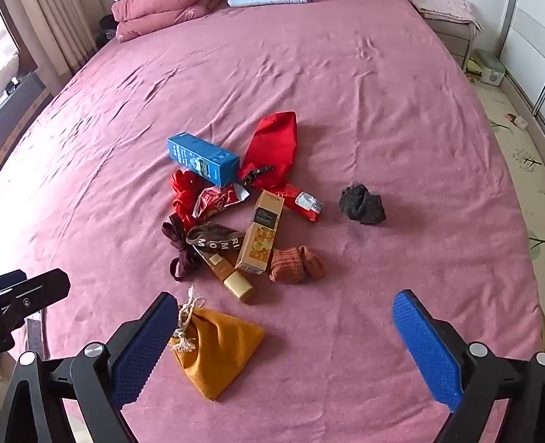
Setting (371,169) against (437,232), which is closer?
(437,232)

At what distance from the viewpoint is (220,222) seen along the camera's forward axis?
0.46m

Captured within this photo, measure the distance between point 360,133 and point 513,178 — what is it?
1141mm

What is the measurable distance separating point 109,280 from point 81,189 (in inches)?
11.98

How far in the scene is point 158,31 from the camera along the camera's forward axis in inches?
46.78

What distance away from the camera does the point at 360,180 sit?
0.45 m

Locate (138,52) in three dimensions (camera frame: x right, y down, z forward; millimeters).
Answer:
(-695, -852, 1056)

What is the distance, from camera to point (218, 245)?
1.303 feet

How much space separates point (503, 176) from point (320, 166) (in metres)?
0.41

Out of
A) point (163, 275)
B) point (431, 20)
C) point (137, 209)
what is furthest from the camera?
point (431, 20)

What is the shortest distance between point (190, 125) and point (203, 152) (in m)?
0.19

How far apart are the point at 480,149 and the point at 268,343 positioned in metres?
0.58

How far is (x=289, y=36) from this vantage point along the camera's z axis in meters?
0.80

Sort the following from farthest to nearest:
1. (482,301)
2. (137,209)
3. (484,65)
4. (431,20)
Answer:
(484,65) → (431,20) → (137,209) → (482,301)

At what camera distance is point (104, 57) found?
120.2 centimetres

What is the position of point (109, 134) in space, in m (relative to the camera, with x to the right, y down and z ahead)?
(-0.492, -0.257, 0.675)

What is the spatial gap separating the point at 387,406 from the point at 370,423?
32 millimetres

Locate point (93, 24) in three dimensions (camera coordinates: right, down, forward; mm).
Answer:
(-1551, -1656, 1450)

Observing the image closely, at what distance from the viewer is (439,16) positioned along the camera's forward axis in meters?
1.03

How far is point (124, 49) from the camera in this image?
1.17 meters

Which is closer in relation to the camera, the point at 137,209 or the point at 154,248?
the point at 154,248

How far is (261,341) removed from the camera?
349mm
